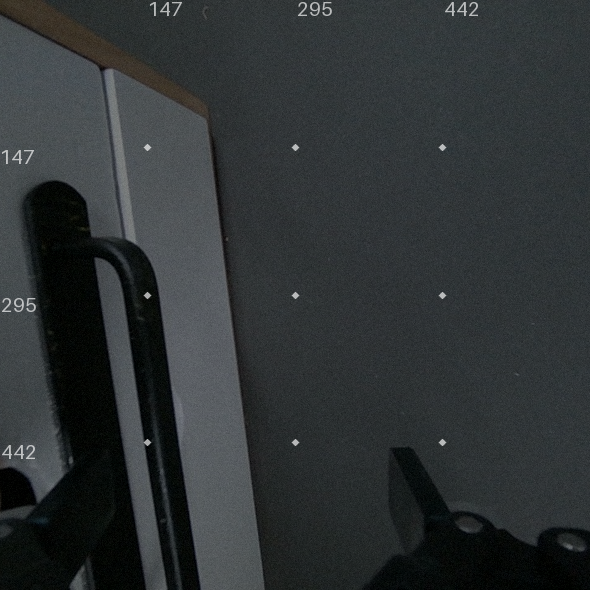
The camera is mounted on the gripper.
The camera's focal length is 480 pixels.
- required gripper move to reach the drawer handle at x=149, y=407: Left by 3.6cm, then up by 2.5cm, then forward by 0.3cm
